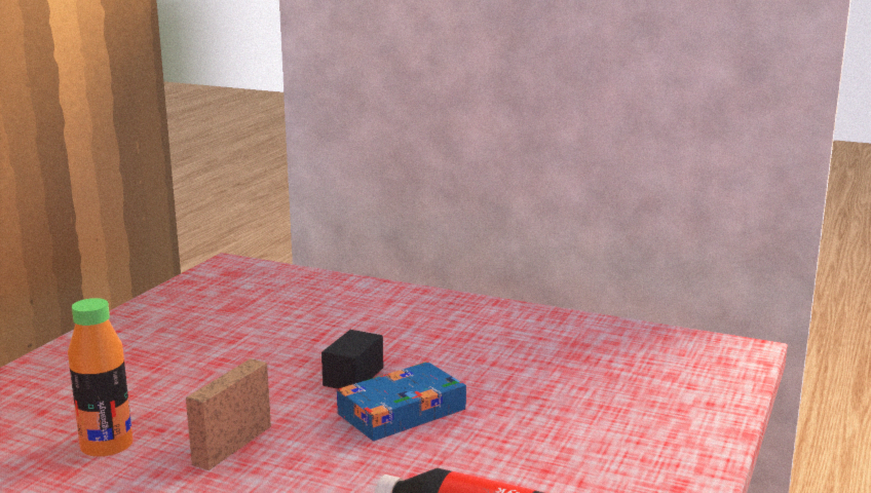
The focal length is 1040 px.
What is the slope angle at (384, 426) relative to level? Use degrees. 90
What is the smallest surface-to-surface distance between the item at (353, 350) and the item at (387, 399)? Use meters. 0.027
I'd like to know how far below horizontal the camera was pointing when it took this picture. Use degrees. 19
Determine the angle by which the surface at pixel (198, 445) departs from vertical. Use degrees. 0
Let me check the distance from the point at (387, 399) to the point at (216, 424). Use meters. 0.160
